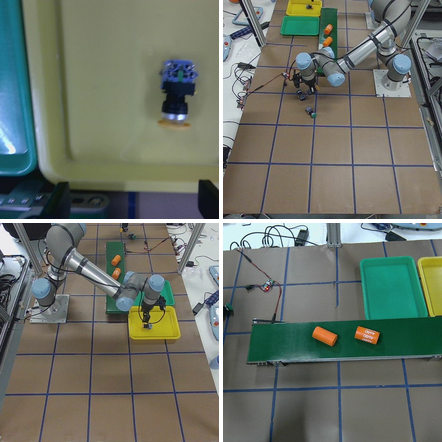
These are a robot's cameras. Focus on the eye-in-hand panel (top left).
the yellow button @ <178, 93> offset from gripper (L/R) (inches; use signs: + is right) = 2.1
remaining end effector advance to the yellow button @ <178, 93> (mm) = 77
